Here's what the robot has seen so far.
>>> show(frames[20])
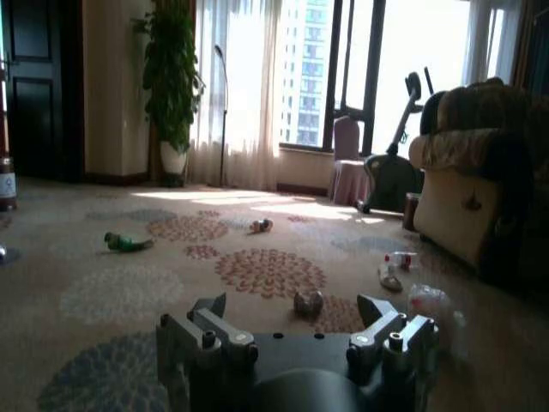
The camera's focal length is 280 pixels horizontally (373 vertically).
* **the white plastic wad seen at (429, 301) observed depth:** 0.96 metres.
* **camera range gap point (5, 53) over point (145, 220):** 0.91 metres.
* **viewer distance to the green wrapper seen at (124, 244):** 1.46 metres.
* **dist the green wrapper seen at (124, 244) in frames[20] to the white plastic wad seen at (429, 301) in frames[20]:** 1.42 metres.
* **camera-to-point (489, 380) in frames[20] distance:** 0.85 metres.
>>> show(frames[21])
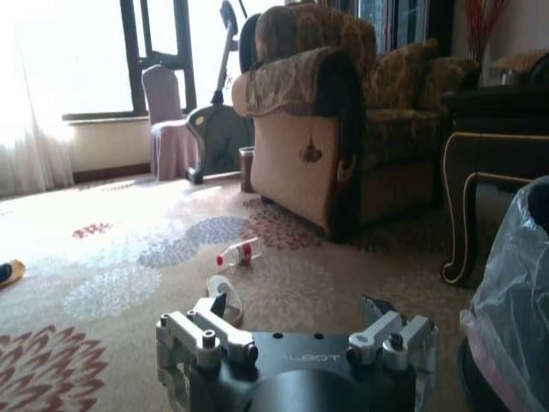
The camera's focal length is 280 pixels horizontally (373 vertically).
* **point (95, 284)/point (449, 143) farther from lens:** Point (95, 284).
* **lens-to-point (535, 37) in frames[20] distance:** 3.57 metres.
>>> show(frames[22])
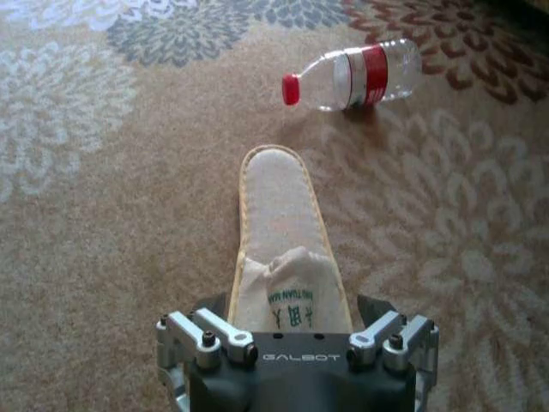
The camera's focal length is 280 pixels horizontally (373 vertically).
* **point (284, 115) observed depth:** 0.41 metres.
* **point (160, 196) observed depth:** 0.32 metres.
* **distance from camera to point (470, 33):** 0.58 metres.
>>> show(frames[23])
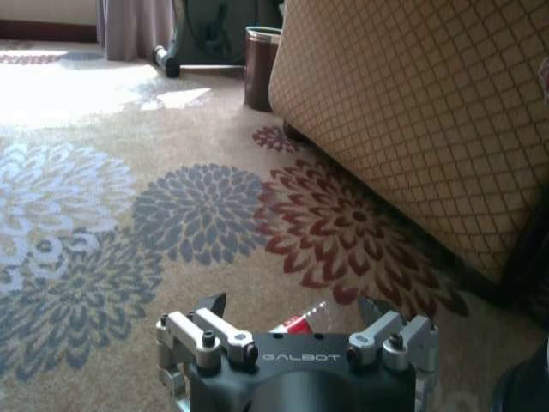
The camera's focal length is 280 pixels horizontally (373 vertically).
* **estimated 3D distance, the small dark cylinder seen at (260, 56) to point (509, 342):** 1.09 metres.
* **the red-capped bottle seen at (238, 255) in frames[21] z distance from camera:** 1.19 metres.
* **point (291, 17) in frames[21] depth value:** 1.78 metres.
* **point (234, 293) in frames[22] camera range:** 0.24 metres.
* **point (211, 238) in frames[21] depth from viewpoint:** 1.48 metres.
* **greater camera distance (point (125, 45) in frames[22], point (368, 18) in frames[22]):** Point (368, 18) in frames[22].
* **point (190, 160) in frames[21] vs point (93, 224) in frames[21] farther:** Point (190, 160) in frames[21].
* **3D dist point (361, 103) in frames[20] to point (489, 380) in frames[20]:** 3.66 metres.
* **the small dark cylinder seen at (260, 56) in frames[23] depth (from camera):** 1.20 metres.
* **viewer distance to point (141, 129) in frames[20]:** 3.50 metres.
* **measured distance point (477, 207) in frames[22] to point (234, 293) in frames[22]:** 0.29 metres.
